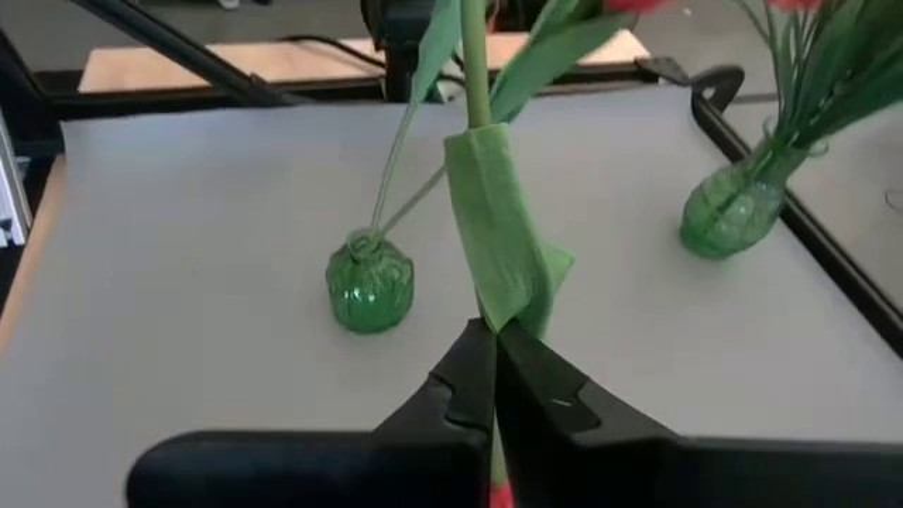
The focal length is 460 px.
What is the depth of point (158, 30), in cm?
37.7
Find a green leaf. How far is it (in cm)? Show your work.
Location: (546, 61)
Opposite edges: (537, 42), (562, 72)
Span in the image = √((562 − 537)² + (72 − 42)²) = 39 px
Real span ≈ 1.5 cm
Distance from the camera = focal length × real span ÷ span in the image = 460 × 1.5 ÷ 39 = 17.7 cm
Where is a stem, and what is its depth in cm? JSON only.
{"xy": [474, 30], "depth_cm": 10.7}
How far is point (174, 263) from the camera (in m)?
0.376
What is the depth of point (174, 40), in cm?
38.6
